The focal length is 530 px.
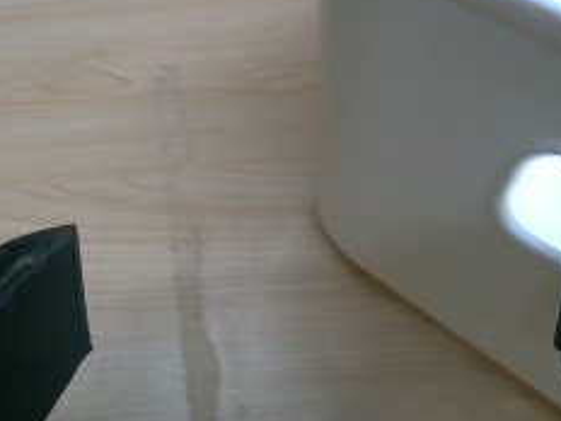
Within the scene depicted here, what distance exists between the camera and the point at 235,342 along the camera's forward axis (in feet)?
0.463

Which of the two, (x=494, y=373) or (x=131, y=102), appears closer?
(x=494, y=373)

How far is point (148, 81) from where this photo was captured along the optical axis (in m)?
0.206

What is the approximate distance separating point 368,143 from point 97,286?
8.7 cm

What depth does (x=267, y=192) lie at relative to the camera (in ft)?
0.570

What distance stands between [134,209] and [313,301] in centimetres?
6.5

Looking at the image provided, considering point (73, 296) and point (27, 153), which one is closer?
point (73, 296)

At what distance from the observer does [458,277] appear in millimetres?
129

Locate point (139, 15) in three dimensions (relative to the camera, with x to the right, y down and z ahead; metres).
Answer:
(-0.062, -0.085, 0.233)

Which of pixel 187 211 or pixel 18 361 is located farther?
pixel 187 211

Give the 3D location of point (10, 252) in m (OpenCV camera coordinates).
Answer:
(-0.043, 0.007, 0.083)

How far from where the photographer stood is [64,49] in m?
0.218

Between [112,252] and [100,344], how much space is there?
30mm

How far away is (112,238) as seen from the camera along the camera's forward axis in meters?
0.161

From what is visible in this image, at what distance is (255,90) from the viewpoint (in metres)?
0.204

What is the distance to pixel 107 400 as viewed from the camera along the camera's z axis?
130 millimetres

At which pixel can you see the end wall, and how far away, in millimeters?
[438, 187], 117 millimeters

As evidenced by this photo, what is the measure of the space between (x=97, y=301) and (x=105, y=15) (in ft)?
0.466
